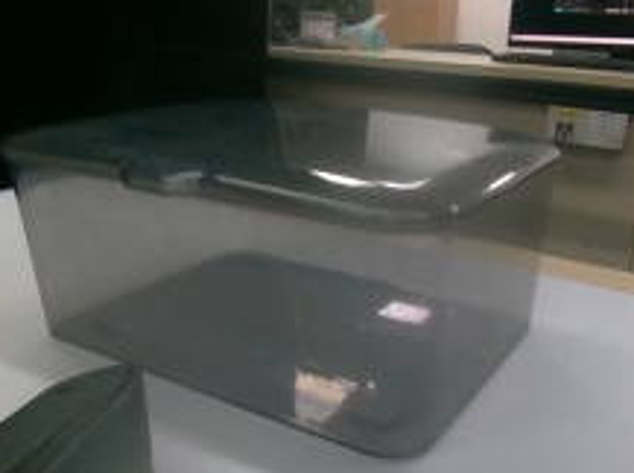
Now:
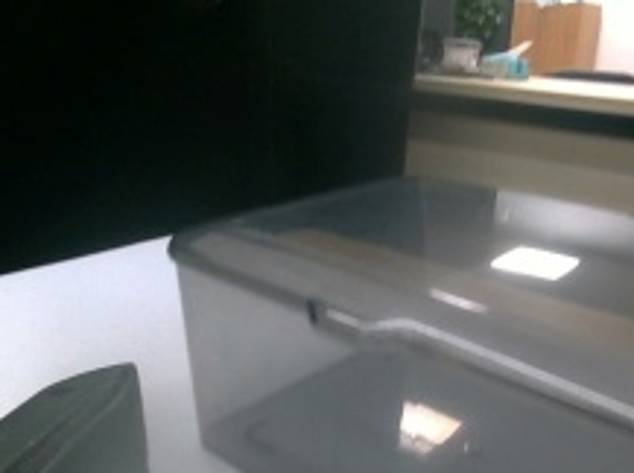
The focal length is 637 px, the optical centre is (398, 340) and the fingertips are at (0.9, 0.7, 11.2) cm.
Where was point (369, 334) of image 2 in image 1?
[172, 187]
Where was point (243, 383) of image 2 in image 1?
[88, 280]
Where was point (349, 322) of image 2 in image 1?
[155, 181]
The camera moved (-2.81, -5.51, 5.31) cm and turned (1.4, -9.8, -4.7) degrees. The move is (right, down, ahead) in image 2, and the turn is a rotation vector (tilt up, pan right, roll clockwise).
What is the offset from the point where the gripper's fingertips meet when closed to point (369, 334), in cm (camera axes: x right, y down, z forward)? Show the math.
In image 1: (172, 187)
Lens distortion: small
With the camera's turn undone = (172, 187) rotated by (-1.4, 9.8, 4.7) degrees = (301, 197)
Parallax in y = 197 - 334 = -137 px
Pixels from centre = 197 - 340 = -143 px
Depth = (focal length * move down - pixels from centre * move ahead) / parallax = (637 * (-5.51) - (-143) * 5.31) / (-137) = (-3509.87 - (-759.33)) / (-137) = -2750.54 / (-137) = 20.1 cm
Right of the camera = (x - centre x) * depth / focal length = (369 - 398) * 20.1 / 637 = -0.9 cm
Down from the camera = (y - centre y) * depth / focal length = (334 - 340) * 20.1 / 637 = -0.2 cm
From the fingertips = (right, down, depth) - fingertips = (-0.9, -0.2, 20.1) - (0.9, 0.7, 11.2) = (-1.8, -0.9, 8.9) cm
If I closed now, would that point be between the fingertips? no
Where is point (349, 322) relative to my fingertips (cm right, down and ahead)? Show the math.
In image 1: (155, 181)
Lens distortion: small
With the camera's turn undone = (155, 181) rotated by (-1.4, 9.8, 4.7) degrees = (286, 190)
Parallax in y = 190 - 322 = -132 px
Pixels from centre = 190 - 340 = -150 px
Depth = (focal length * move down - pixels from centre * move ahead) / parallax = (637 * (-5.51) - (-150) * 5.31) / (-132) = (-3509.87 - (-796.5)) / (-132) = -2713.37 / (-132) = 20.6 cm
Right of the camera = (x - centre x) * depth / focal length = (349 - 398) * 20.6 / 637 = -1.6 cm
Down from the camera = (y - centre y) * depth / focal length = (322 - 340) * 20.6 / 637 = -0.6 cm
From the fingertips = (right, down, depth) - fingertips = (-1.6, -0.6, 20.6) - (0.9, 0.7, 11.2) = (-2.5, -1.3, 9.4) cm
If I closed now, would that point be between the fingertips? no
